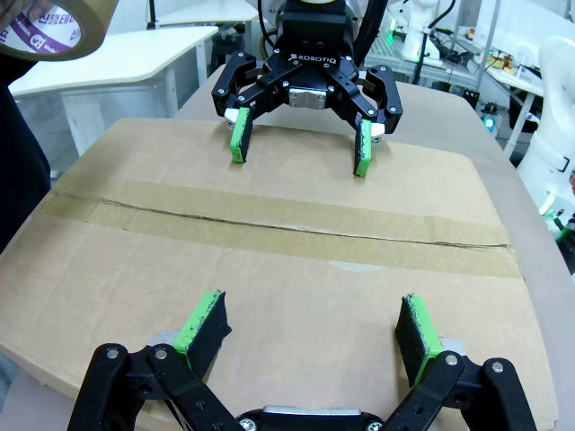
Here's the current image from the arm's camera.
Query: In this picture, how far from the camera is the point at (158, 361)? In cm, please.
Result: 8.9 centimetres
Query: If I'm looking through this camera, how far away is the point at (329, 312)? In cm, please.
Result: 15.0 centimetres
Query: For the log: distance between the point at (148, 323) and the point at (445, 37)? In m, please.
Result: 2.553 metres
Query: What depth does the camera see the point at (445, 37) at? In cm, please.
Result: 191.3 centimetres
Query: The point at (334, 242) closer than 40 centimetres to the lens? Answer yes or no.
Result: Yes
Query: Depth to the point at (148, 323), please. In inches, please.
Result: 5.5 inches
